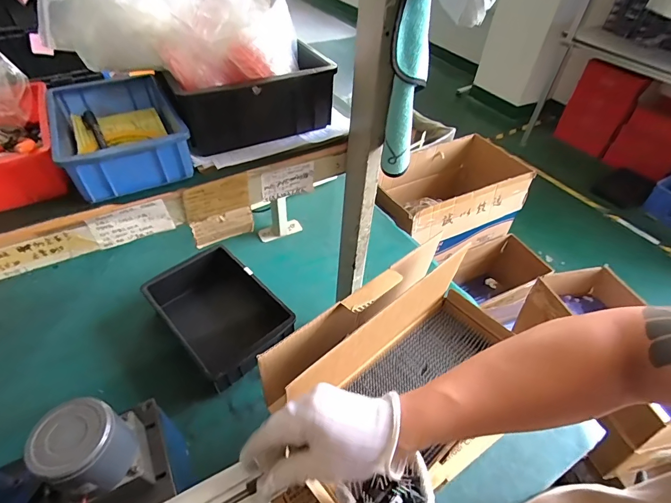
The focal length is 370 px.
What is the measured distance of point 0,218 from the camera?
1.318 feet

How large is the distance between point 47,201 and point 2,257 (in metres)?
0.073

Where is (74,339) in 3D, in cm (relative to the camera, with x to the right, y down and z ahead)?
(-57.0, 19.3, 80.9)

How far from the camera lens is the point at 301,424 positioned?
315 mm

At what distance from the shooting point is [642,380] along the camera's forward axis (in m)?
0.307

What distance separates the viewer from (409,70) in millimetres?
388

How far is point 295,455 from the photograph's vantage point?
0.324m

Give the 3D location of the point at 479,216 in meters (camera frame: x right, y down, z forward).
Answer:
(0.602, -0.145, 1.543)

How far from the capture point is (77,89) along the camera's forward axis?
48.9 centimetres

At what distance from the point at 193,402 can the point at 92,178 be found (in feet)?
1.562

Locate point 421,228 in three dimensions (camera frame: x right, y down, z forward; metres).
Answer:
(0.316, -0.086, 1.350)

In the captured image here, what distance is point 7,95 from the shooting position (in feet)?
1.516

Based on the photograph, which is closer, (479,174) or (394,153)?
(394,153)

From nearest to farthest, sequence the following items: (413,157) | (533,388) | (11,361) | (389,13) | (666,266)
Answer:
1. (533,388)
2. (389,13)
3. (11,361)
4. (413,157)
5. (666,266)

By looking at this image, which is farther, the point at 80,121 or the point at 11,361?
the point at 11,361

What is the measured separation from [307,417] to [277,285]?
63.7 cm

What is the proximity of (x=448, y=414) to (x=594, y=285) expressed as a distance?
1191 mm

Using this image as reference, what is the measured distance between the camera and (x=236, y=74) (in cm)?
44.2

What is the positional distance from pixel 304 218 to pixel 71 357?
2.104 feet

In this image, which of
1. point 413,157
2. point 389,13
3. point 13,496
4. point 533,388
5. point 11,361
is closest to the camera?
point 533,388

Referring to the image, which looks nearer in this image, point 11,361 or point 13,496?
point 13,496

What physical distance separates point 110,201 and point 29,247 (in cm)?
9.4

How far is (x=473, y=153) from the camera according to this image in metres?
1.732
